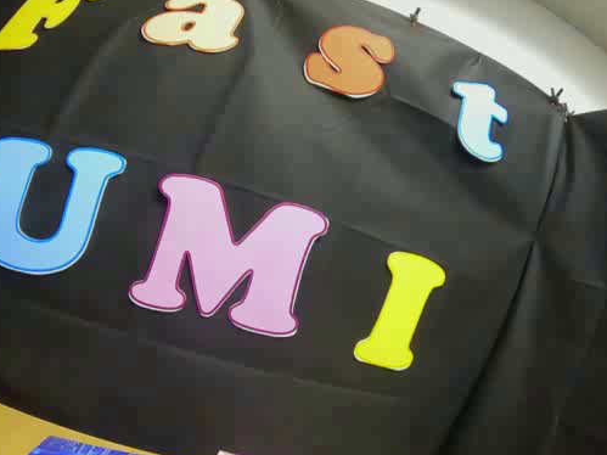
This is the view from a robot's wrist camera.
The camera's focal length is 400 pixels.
Q1. Judging from the image, how far is the spot at [586, 248] from the spot at [62, 406] in millimetres? A rough figure will do.
A1. 1401

Q2. Between the spot at [464, 353] and the spot at [26, 235], which is at greater depth?
A2. spot at [464, 353]

Q3. Give me the range from the camera to the spot at [586, 248]. Measure in millimetres. A rough figure will do.
A3. 904

Q4. The spot at [551, 211] is how far from the spot at [179, 110] in millimetres? A rough figure will do.
A4. 1075

Q5. Would the spot at [62, 406] be farther from the viewpoint than the spot at [551, 211]? True or false?
A5. False.

Q6. How far does the spot at [26, 235] sit from the spot at [204, 447] in millimetres? A rough figure will do.
A6. 675

Q7. What's the depth of the spot at [204, 447] in this frame in millimetres? A rough figure will do.
A7. 735

